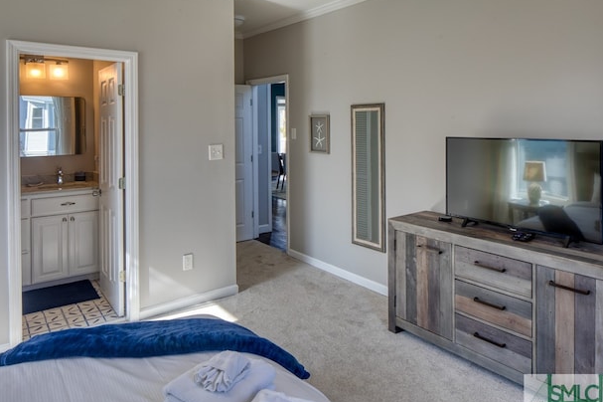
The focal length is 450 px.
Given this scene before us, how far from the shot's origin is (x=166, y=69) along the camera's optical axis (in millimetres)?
3529

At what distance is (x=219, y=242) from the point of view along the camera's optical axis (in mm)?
3981

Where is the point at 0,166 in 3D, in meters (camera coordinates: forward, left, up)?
(2.87, 1.91, 0.22)

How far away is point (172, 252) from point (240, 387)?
2515 millimetres

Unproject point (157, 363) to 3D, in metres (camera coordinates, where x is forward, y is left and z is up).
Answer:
(1.64, 0.53, -0.60)

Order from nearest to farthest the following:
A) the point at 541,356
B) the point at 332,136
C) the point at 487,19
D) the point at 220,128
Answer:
the point at 541,356 < the point at 487,19 < the point at 220,128 < the point at 332,136

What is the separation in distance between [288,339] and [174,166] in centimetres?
164

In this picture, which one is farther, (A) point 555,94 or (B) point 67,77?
(B) point 67,77

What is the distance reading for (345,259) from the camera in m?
4.52

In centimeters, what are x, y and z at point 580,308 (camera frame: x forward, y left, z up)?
(220, -139, -54)

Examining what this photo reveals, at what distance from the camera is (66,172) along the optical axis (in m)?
4.54

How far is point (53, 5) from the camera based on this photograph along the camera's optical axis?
118 inches

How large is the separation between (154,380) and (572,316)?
2004mm

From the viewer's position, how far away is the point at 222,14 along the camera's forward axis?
379cm

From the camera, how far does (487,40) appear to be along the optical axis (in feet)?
10.2

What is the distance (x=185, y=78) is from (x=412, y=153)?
1959 millimetres

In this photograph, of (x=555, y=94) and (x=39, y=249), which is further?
(x=39, y=249)

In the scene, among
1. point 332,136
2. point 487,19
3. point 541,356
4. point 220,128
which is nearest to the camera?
point 541,356

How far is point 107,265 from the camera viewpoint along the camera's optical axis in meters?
3.87

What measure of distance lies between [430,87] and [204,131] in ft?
6.17

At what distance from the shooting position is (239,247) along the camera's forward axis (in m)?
5.74

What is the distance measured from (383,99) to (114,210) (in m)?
2.45

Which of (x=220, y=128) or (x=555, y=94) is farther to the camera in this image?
(x=220, y=128)
